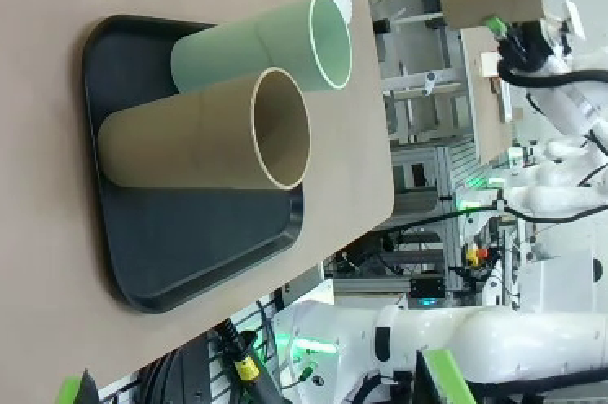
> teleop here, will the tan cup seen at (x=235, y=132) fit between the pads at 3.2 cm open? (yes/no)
No.
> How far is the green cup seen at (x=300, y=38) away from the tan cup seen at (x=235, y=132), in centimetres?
13.2 cm.
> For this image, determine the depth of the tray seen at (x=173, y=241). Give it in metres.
0.548 m.
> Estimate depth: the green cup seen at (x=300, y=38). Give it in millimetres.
477 mm.
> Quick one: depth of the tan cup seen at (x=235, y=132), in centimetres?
38.7 cm.
